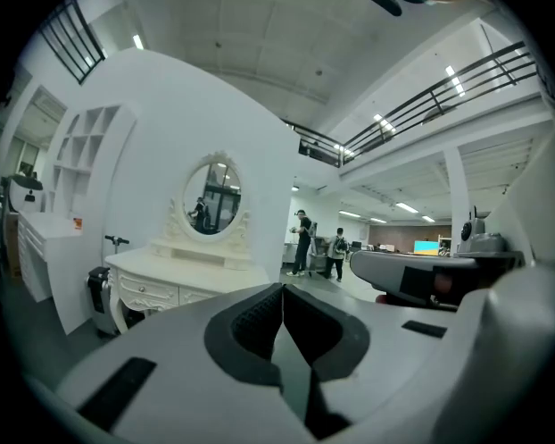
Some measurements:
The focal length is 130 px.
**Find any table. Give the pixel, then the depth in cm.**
(186, 272), 64.5 cm

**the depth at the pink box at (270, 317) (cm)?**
no pink box in view

